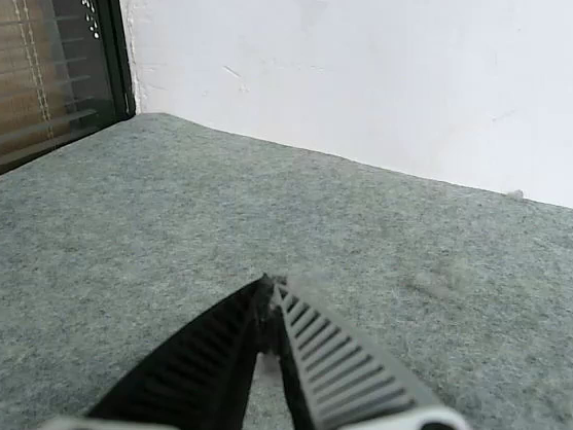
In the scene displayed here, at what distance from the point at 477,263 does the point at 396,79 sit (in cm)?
18.6

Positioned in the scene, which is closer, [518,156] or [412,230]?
[412,230]

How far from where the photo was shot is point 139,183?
0.426 m

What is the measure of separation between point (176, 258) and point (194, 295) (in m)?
0.044

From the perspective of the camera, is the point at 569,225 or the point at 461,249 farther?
the point at 569,225

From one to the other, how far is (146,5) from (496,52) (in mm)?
358

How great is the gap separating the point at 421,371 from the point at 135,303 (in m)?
0.178

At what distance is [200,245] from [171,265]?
0.098 ft

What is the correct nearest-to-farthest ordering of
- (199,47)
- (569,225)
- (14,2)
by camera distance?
1. (569,225)
2. (14,2)
3. (199,47)

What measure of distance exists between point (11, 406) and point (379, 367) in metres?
0.217

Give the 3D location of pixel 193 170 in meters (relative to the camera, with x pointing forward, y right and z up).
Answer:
(0.454, -0.091, 0.044)

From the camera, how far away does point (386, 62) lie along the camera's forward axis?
0.426 m

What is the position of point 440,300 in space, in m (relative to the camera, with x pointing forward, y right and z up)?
(0.307, 0.102, -0.057)

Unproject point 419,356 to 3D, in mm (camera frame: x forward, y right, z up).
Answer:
(266, 76, -81)

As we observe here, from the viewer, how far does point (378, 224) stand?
0.381 metres

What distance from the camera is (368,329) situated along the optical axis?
28.3 centimetres

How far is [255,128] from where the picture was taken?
1.701 ft

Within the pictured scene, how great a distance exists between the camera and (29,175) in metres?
0.433

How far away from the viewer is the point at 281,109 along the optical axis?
1.622 ft

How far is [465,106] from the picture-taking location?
41.4cm

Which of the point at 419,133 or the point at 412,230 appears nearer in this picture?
the point at 412,230

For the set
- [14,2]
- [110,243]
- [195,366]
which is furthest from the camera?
[14,2]

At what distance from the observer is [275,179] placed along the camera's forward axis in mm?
443
